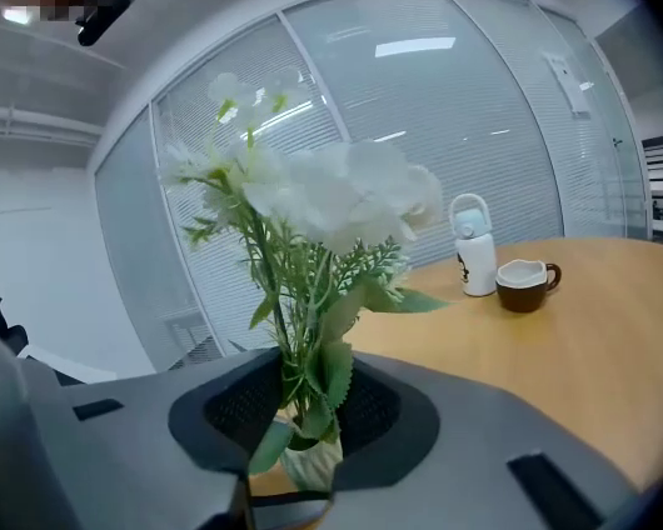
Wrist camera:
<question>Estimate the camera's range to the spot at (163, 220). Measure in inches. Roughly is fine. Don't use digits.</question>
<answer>thirty-six inches</answer>
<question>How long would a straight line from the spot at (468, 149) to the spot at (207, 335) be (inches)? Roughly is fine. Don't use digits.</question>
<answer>seventy inches</answer>
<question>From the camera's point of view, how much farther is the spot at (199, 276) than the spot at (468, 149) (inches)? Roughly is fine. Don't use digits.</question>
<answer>eleven inches</answer>
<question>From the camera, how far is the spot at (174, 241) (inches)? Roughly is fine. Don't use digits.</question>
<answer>thirty-six inches</answer>
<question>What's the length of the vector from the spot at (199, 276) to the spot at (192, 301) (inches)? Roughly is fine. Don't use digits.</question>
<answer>eight inches</answer>
